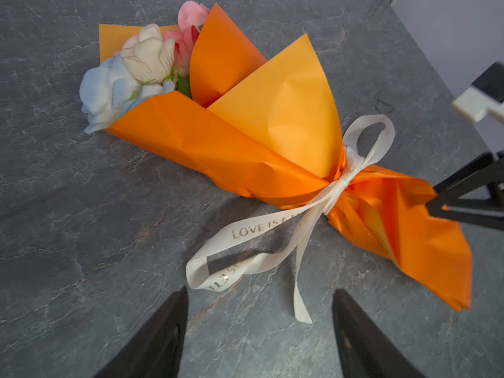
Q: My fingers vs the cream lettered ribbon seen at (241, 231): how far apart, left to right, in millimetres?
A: left: 12mm
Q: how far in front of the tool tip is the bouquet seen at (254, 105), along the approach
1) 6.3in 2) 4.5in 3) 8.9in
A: 1)
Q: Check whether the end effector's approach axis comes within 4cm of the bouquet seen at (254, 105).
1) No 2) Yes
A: 1)
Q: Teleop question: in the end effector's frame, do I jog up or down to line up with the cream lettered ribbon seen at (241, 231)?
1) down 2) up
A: 1)
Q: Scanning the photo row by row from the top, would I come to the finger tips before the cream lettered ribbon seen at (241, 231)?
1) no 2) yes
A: 1)
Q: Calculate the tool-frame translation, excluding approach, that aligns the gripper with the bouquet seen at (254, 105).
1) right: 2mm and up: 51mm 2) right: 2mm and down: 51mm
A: 1)
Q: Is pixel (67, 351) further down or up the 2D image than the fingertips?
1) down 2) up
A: 1)
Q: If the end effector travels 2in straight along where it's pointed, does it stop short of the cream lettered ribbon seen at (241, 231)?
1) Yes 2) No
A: 1)
